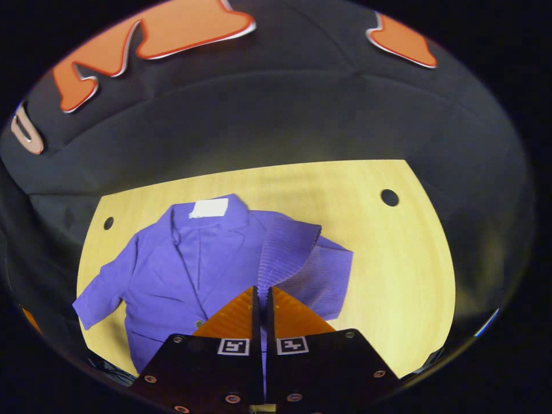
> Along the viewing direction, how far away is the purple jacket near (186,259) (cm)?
It's about 36.8 cm away.
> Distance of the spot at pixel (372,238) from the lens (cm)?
37.2 cm, roughly.
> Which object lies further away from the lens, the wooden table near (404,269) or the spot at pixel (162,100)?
The wooden table near (404,269) is farther.
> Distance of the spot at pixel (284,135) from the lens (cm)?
Looks like 37.7 cm.
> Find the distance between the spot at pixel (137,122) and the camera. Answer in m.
0.248 m, roughly.
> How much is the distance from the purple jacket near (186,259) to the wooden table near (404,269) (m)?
I get 0.491 m.
